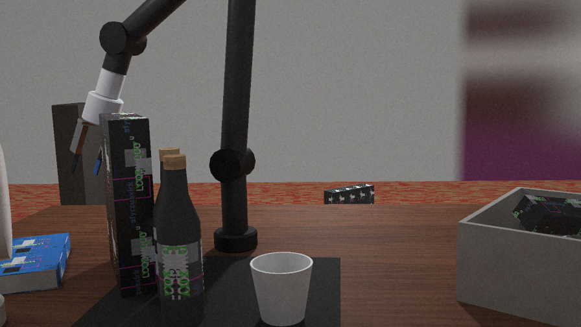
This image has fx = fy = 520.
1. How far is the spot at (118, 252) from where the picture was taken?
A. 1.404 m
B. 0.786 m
B
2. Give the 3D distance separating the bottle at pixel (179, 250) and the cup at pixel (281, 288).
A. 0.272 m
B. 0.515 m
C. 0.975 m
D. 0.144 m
D
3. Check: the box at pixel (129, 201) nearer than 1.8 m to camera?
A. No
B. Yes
B
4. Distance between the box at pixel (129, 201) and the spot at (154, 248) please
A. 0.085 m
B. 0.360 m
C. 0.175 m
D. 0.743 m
A
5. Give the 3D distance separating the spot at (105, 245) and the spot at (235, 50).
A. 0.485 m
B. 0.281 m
A
